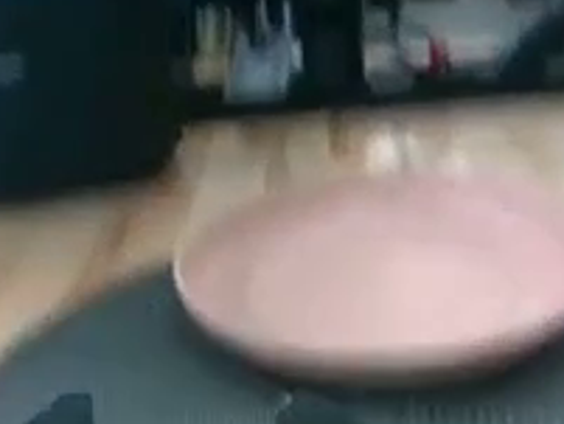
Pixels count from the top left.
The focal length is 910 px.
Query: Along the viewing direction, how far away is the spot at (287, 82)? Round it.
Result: Approximately 75 centimeters
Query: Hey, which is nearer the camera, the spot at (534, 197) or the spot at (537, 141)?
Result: The spot at (534, 197)
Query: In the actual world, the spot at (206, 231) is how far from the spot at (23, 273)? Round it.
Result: Approximately 11 centimeters
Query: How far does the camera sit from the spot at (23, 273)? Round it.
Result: Approximately 51 centimeters
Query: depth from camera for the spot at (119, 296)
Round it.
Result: Approximately 48 centimeters
